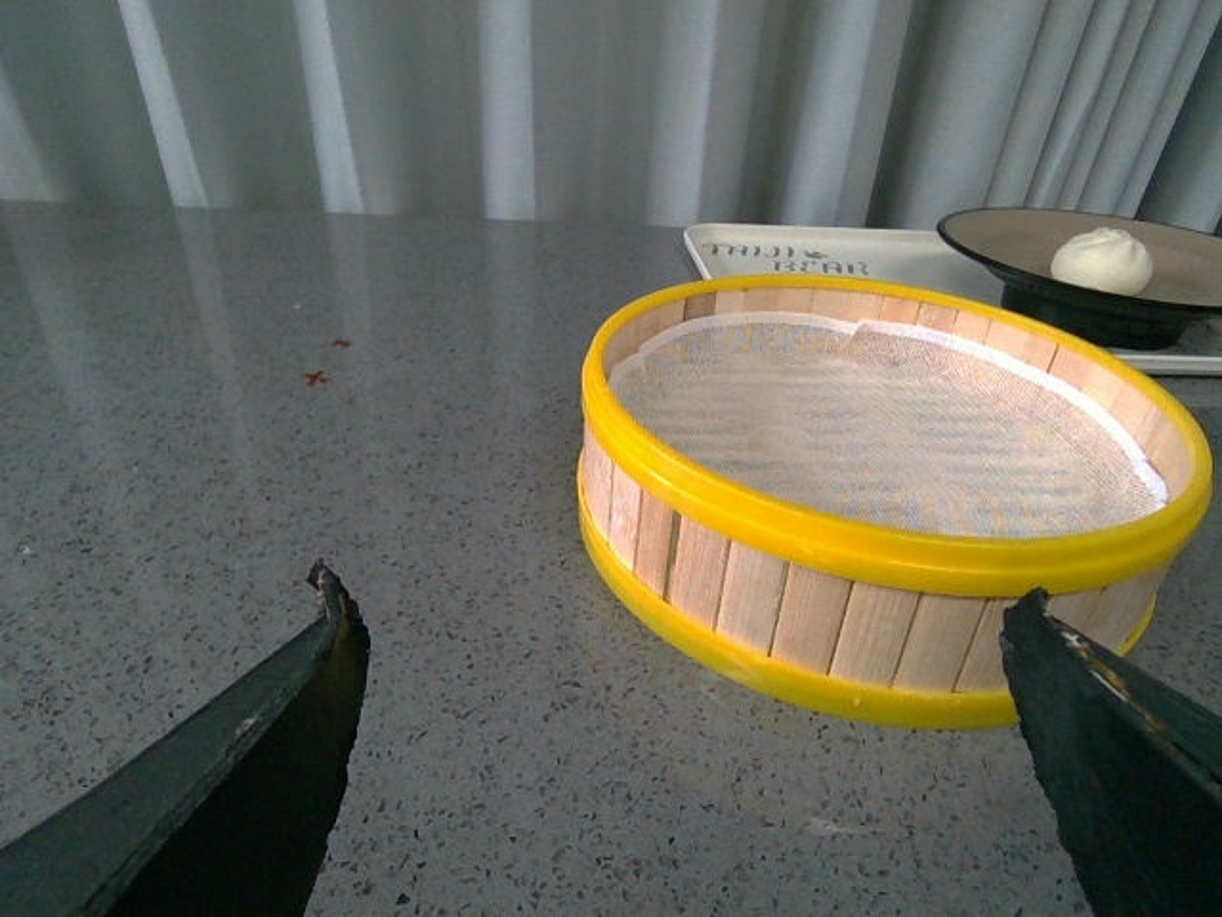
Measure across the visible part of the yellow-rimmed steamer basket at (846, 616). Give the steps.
Real span ≈ 17.9 cm
Edge pixels: (585, 443), (1171, 560)
Span in the image = √((1171 - 585)² + (560 - 443)²) = 598 px
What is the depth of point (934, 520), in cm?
27.1
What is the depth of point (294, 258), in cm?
58.3
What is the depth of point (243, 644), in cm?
24.4
